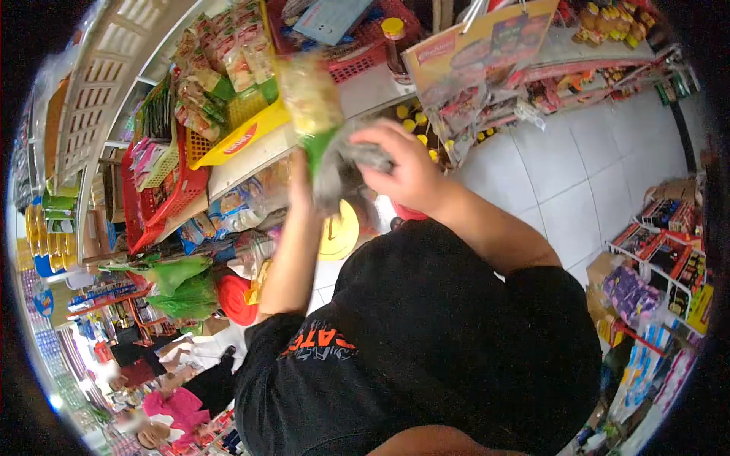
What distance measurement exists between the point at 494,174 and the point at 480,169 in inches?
3.75

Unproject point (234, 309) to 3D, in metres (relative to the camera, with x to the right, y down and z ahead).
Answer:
(-0.830, 0.581, 1.212)

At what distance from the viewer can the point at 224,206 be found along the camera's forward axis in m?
0.820

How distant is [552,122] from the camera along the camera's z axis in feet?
3.503

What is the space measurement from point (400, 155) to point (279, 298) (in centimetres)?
28.4

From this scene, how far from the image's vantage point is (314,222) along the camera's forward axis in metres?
0.333

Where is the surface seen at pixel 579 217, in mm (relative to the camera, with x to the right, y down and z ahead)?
(1585, 4, 1189)

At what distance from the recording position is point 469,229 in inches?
10.41

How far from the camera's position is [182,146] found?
395mm

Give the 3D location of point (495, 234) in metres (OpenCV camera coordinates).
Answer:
(0.164, 0.023, 0.266)

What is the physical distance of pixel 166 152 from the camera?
375mm

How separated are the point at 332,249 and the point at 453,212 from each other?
2.869 ft

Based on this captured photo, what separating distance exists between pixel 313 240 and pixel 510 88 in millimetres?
456

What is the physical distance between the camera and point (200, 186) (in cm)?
48.1

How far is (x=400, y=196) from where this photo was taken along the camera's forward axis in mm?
246

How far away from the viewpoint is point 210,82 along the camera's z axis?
1.313ft
